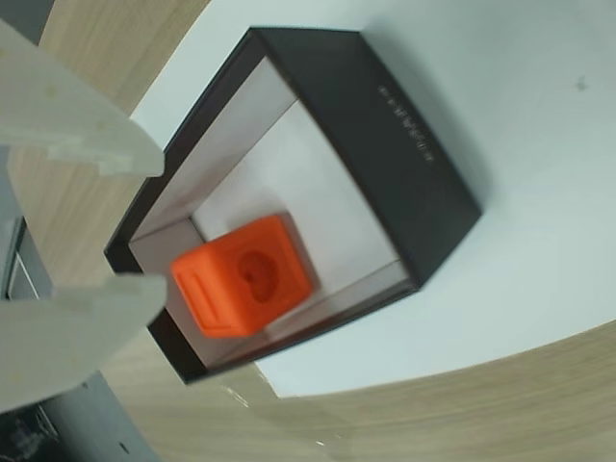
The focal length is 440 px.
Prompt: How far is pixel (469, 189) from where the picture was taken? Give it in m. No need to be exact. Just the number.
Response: 0.20

